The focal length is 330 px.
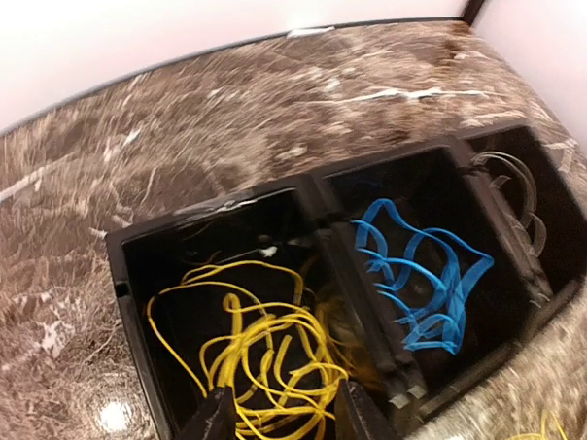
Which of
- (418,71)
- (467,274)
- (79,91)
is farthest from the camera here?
(418,71)

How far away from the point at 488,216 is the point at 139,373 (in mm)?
231

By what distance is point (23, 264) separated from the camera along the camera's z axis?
217 mm

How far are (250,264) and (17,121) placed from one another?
1.095 feet

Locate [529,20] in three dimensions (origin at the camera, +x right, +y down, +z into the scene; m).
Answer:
(0.435, -0.362, 0.429)

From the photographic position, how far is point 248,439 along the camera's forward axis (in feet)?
0.61

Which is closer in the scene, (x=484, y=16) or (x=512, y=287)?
(x=512, y=287)

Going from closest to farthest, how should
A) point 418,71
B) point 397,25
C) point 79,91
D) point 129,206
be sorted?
point 129,206, point 79,91, point 418,71, point 397,25

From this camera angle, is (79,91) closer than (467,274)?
No

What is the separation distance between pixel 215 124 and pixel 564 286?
381 millimetres

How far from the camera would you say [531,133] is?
254mm

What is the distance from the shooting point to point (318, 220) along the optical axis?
182mm

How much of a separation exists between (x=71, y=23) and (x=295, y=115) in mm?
261

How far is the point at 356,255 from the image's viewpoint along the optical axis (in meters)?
0.18

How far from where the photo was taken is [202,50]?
0.38 meters

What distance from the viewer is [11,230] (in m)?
0.23

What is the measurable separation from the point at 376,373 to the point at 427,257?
0.14 m

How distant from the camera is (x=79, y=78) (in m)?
0.31

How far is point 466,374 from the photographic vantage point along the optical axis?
0.614ft

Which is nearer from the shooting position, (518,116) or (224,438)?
(224,438)

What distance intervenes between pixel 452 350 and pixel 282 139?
0.747 ft

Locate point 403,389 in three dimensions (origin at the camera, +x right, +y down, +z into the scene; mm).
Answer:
(57, 85, 148)

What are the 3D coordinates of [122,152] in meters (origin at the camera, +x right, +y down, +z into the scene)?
(-0.157, -0.063, 0.276)
